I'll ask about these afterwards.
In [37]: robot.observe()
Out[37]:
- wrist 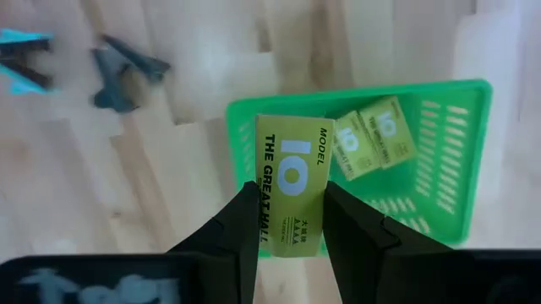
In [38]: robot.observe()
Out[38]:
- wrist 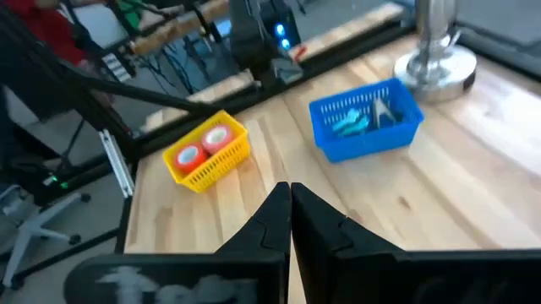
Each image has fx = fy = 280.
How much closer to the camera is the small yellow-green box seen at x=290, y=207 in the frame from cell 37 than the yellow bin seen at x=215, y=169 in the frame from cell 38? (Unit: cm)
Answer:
40.6 centimetres.
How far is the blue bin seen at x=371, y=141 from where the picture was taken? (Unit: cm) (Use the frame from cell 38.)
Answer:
About 40.7 centimetres.
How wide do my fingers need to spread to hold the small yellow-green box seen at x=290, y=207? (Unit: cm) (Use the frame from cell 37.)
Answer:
About 2.3 centimetres.
